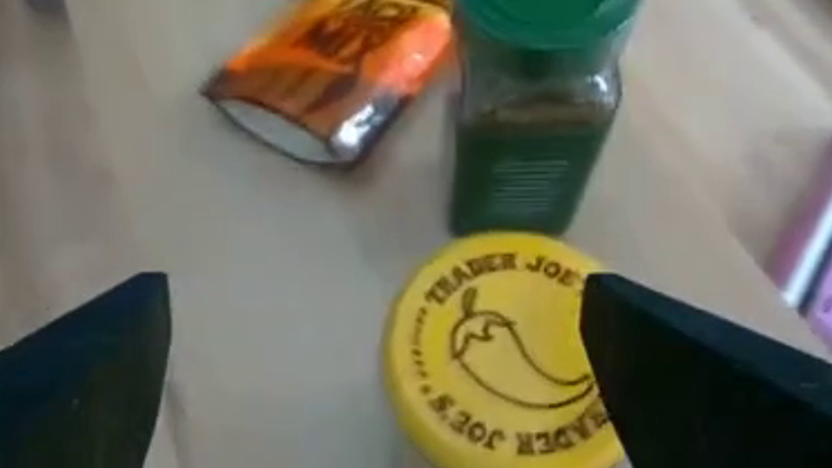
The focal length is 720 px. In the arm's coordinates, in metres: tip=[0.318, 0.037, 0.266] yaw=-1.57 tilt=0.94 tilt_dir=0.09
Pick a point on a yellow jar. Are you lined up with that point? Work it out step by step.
Yellow jar: at (509, 359)
Spot straight below the gripper: (385, 359)
Offset right in the image ≈ 0.022 m
Offset up in the image ≈ -0.002 m
Image right, in the arm's axes = (cos(yaw), sin(yaw)) = (cos(-1.57), sin(-1.57)) = (0.001, -1.000)
Image up, in the arm's axes = (-sin(yaw), cos(yaw)) = (1.000, 0.001)
Move = offset right × image right + offset up × image up = 0.022 × (0.001, -1.000) + (-0.002) × (1.000, 0.001) = (-0.002, -0.022) m
Target = tip + move = (0.318, 0.037) + (-0.002, -0.022) = (0.316, 0.015) m
Length of the move = √((-0.002)² + (-0.022)²) = 0.022 m
Lined up (within 0.02 m)? 0.022 ≥ 0.02, so no
